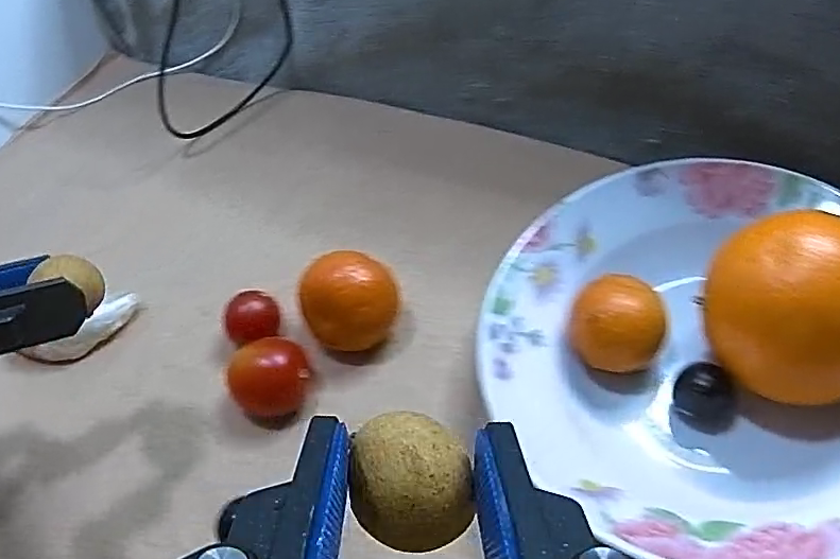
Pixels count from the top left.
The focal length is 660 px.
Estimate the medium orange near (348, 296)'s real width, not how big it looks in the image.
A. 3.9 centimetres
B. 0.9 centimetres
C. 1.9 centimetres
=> A
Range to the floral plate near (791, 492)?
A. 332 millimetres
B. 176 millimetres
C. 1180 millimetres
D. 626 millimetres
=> B
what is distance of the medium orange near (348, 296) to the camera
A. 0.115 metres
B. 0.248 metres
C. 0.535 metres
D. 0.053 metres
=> B
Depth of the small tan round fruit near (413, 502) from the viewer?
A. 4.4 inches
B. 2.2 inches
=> A
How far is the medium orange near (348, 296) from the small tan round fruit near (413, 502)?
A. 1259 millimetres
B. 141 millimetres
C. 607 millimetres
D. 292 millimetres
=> B
